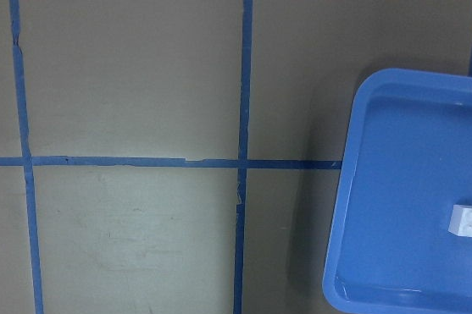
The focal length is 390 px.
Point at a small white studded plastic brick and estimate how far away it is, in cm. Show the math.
Pixel: (466, 216)
Edges: (464, 236), (466, 206)
Size in the image = √((466 - 464)² + (236 - 206)²) = 30 px
True size ≈ 3.5 cm
Distance from the camera = focal length × true size / size in the image = 390 × 3.5 / 30 = 45.5 cm
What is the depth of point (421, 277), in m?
0.464
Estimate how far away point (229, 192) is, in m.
0.447
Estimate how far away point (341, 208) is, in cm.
41.6
